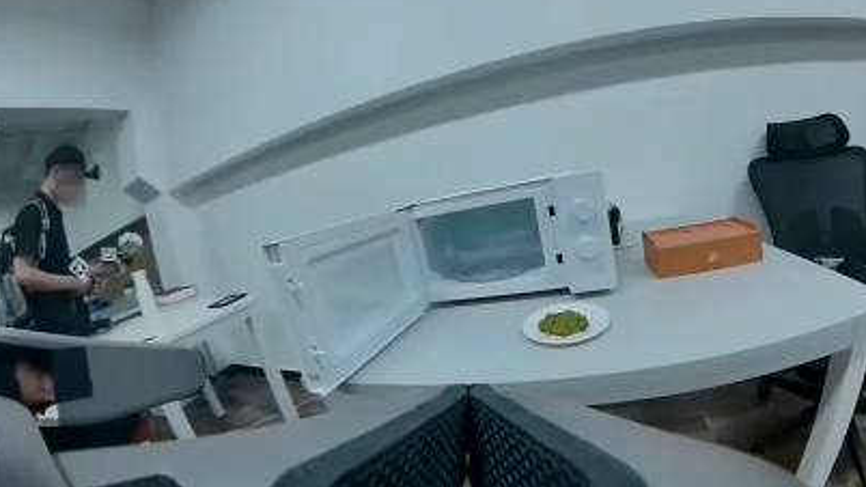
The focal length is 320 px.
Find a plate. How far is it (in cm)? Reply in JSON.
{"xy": [597, 317], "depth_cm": 53.3}
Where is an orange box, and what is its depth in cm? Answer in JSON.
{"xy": [690, 248], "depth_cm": 61.4}
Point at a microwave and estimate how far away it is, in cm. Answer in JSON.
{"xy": [354, 283], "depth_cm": 55.8}
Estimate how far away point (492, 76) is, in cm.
133.7
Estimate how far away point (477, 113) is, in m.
1.376
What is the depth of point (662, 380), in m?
0.369
